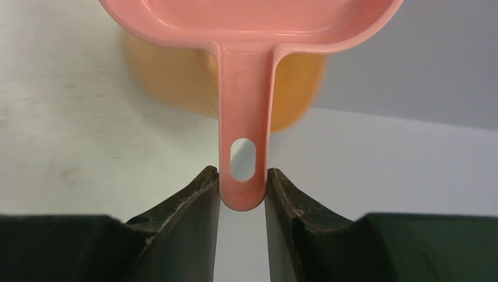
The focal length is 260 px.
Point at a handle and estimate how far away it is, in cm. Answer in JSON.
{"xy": [246, 70], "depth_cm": 11.7}
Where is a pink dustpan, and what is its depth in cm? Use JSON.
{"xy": [249, 32], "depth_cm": 13.0}
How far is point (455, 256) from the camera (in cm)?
3.0
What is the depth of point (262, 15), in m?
0.129
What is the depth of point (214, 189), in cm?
11.7
